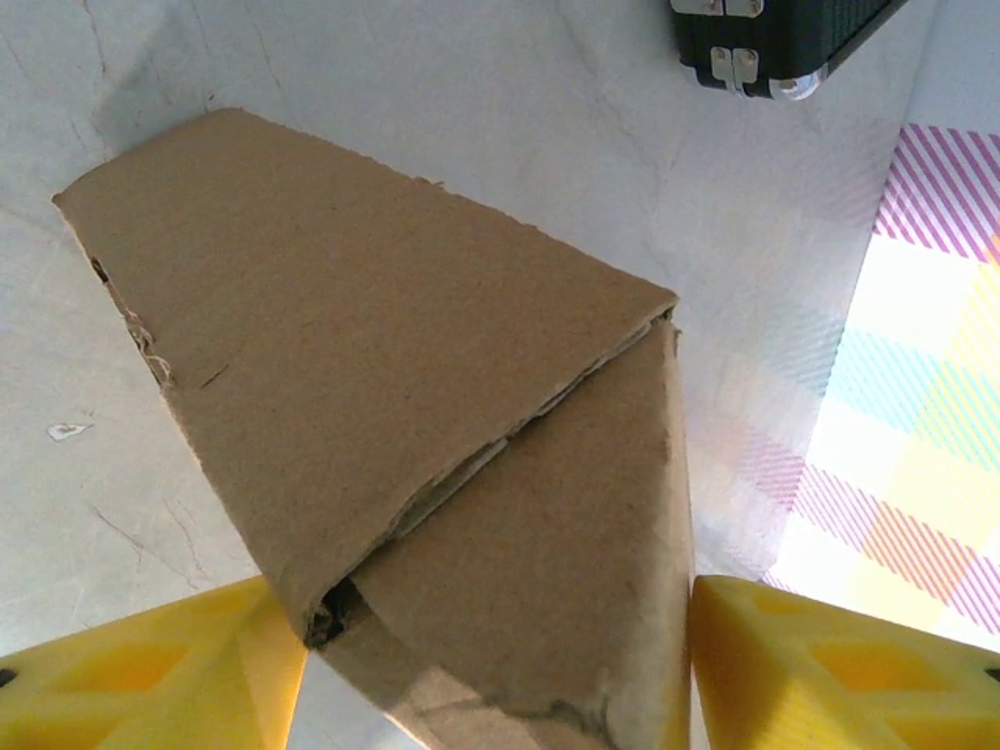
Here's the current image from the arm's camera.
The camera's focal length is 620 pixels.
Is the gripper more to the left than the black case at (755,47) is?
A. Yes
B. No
A.

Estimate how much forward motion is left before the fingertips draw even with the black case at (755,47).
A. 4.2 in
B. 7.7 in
B.

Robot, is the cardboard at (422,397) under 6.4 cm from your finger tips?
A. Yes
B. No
A.

